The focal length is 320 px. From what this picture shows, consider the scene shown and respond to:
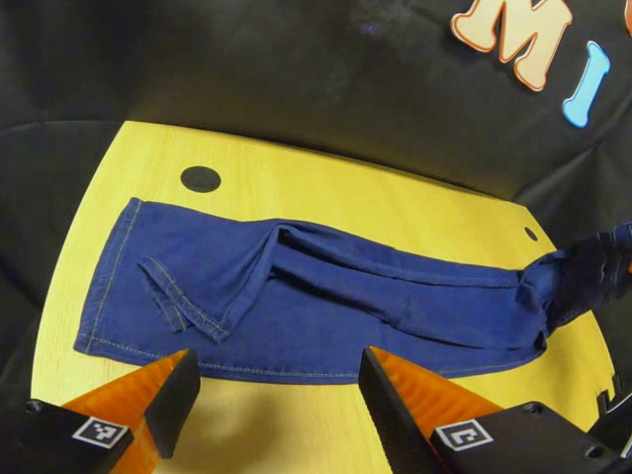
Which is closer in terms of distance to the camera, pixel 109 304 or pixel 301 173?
pixel 109 304

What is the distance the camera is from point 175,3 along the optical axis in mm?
260

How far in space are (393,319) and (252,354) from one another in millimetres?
162

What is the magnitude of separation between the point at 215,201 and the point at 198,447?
0.319 metres

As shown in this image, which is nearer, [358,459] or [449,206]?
[358,459]

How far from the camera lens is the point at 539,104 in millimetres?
449

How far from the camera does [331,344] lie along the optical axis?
303mm

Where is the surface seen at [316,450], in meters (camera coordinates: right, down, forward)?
(0.007, 0.214, 0.219)

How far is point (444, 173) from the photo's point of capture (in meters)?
0.609

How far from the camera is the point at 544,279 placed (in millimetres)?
456

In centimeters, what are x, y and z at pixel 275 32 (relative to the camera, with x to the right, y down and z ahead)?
(-4.5, -30.2, 32.8)

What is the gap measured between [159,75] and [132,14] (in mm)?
119

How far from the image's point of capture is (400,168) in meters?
0.600

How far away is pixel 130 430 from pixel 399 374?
10.2 centimetres

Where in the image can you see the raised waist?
(592, 267)

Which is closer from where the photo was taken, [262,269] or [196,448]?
[196,448]

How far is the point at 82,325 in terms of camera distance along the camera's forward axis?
21.2 centimetres

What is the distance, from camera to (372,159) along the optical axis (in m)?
0.570
